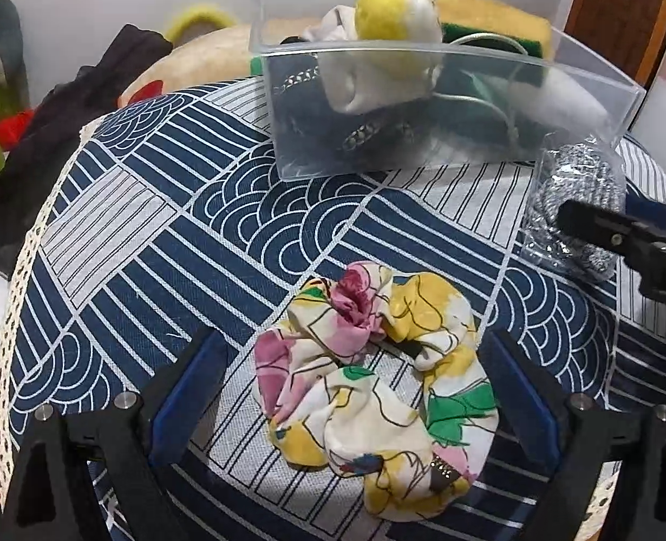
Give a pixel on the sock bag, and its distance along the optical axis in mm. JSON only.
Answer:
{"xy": [584, 174], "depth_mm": 143}

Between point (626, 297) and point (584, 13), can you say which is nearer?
point (626, 297)

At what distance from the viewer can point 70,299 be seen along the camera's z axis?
0.122 meters

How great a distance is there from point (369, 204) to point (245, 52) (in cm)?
46.0

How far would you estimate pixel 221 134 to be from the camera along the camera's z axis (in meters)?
0.185

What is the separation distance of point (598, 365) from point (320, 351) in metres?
0.127

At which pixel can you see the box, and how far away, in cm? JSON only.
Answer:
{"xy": [300, 156], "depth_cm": 15.2}

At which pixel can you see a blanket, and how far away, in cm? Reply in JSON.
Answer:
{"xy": [203, 53], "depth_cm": 43.9}

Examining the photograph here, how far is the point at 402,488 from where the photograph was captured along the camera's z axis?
0.251ft

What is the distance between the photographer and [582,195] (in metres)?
0.139

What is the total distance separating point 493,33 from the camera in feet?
0.406

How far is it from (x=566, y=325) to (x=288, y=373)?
0.407 feet

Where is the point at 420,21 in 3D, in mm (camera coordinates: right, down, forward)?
(35, -101, 105)

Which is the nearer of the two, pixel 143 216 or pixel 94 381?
pixel 94 381

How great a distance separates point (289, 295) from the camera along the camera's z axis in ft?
0.440

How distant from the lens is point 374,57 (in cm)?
11.0

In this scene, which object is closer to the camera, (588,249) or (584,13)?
(588,249)

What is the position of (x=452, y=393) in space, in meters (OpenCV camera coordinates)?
(0.037, 0.040, 0.097)

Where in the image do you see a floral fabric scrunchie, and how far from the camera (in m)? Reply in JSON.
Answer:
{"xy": [382, 394], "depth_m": 0.098}

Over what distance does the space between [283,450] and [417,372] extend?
57mm

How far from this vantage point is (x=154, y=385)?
0.078 meters
